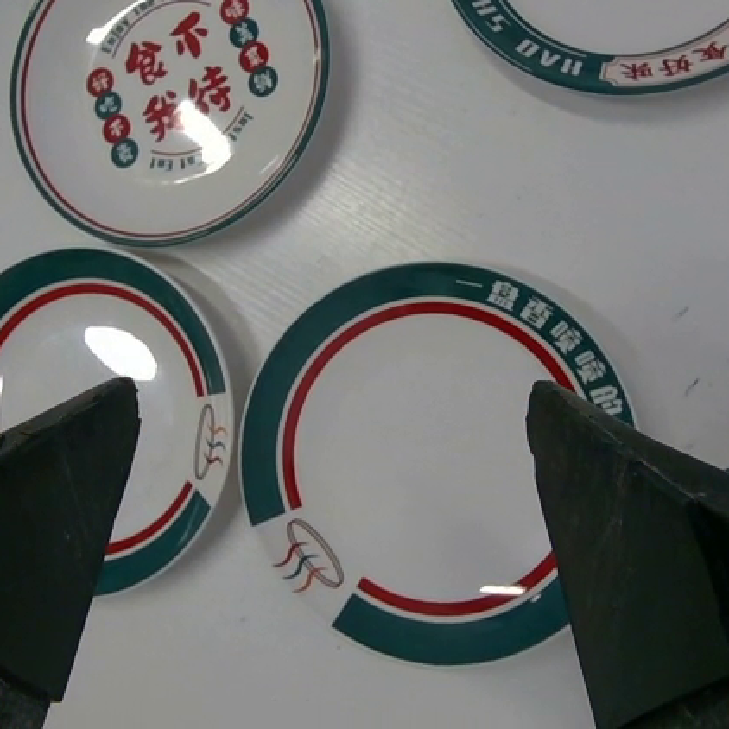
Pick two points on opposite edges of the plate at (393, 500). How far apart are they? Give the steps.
Actual span ≈ 19.5 cm
Opposite edges: (364, 645), (485, 270)
Span in pixels = √((485 - 364)² + (645 - 270)²) = 394 px
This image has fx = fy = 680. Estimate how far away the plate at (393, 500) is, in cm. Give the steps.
Depth = focal length · actual span / span in pixels = 680 · 19.5 / 394 = 33.7 cm
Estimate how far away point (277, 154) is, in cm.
38.4
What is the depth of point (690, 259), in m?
0.331
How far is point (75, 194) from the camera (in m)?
0.403
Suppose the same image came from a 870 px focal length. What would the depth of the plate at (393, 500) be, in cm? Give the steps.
Depth = focal length · actual span / span in pixels = 870 · 19.5 / 394 = 43.1 cm
